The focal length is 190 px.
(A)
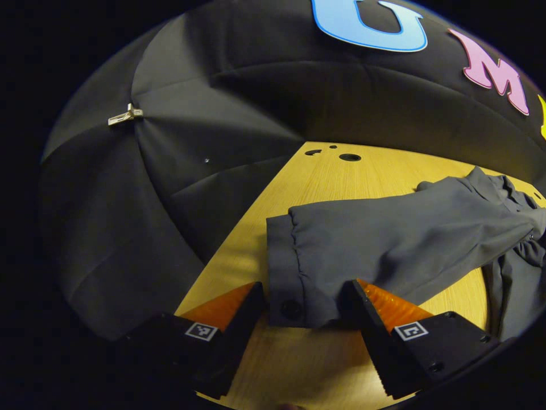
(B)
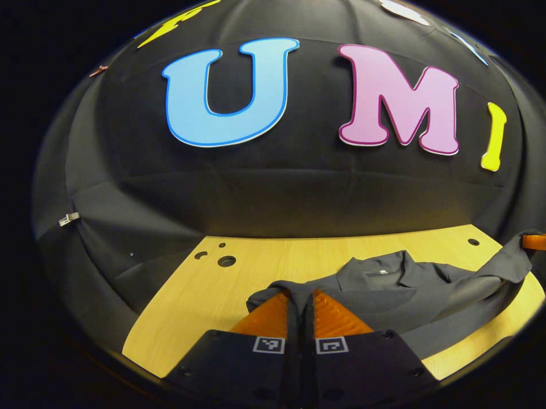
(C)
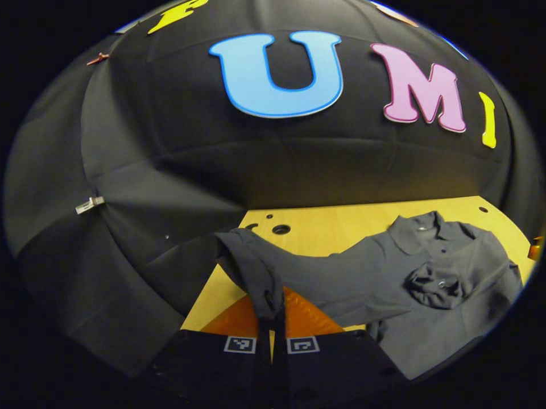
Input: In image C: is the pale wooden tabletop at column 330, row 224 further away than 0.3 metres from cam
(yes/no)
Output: yes
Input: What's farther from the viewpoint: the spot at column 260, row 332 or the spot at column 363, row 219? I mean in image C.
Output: the spot at column 363, row 219
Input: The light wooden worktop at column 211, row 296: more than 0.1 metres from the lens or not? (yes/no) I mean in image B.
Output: yes
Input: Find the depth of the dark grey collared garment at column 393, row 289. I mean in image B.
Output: 0.292 metres
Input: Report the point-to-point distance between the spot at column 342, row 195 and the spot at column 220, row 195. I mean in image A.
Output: 0.393 metres
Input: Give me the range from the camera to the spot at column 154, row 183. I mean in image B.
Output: 0.461 metres
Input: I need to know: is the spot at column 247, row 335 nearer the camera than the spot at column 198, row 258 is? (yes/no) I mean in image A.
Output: yes
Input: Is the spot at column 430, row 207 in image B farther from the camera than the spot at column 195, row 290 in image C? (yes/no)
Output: no
